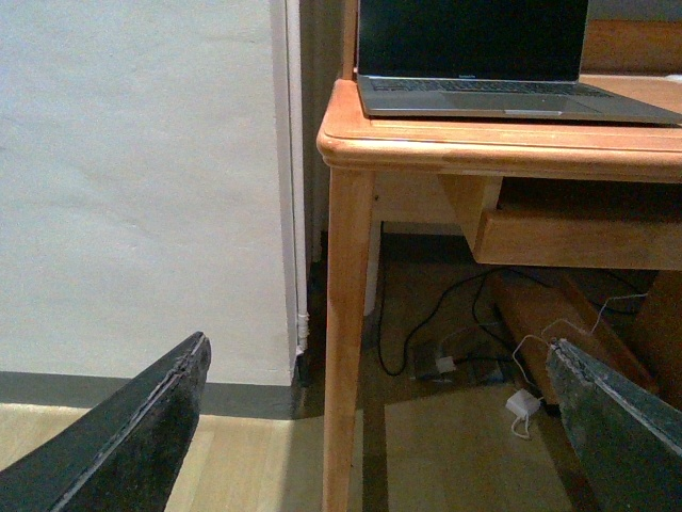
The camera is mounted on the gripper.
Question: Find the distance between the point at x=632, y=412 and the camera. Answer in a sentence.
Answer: The depth of the point at x=632, y=412 is 7.5 cm.

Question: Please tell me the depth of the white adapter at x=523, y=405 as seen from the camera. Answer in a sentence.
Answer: In this image, the depth of the white adapter at x=523, y=405 is roughly 101.8 cm.

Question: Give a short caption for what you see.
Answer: Laptop on a wooden desk

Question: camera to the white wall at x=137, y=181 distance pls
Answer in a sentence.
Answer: From where the picture was taken, the white wall at x=137, y=181 is about 68.0 cm away.

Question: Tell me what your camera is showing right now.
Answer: A laptop sits open on a wooden desk beside a white wall, with cables and a white adapter on the floor underneath, and your two dark gripper fingers show at the lower edges.

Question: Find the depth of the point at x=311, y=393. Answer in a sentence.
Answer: The distance between the lens and the point at x=311, y=393 is 106.3 cm.

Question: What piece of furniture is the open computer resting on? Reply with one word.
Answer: Desk

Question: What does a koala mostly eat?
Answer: Eucalyptus leaves

